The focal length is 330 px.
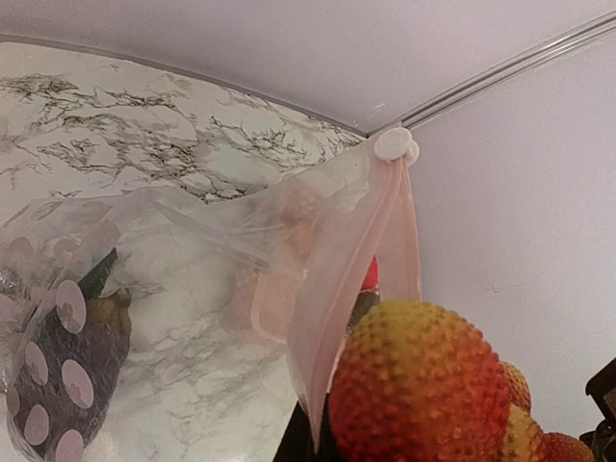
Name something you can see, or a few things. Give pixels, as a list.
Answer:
- dark aubergine (67, 359)
- zipper (339, 279)

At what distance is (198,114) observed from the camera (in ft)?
1.417

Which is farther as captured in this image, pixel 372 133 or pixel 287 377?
pixel 372 133

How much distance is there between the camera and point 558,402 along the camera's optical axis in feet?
1.629

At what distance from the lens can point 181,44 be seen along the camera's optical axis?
1.303ft

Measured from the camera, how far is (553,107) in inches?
20.83

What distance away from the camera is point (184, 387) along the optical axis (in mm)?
308

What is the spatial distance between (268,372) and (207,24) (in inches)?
19.05

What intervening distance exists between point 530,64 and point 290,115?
553 millimetres

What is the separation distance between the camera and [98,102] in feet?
1.053

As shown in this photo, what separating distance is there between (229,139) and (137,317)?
0.288 m

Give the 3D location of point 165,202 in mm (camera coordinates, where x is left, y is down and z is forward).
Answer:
(178, -42, 360)

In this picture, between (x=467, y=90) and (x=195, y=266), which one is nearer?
(x=195, y=266)

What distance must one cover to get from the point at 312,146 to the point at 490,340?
56.4 cm

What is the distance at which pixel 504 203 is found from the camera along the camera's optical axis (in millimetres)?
619

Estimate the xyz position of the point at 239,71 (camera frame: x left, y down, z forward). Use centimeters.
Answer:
(12.6, -28.0, 49.2)

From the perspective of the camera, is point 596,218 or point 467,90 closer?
point 596,218

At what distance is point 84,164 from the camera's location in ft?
0.968
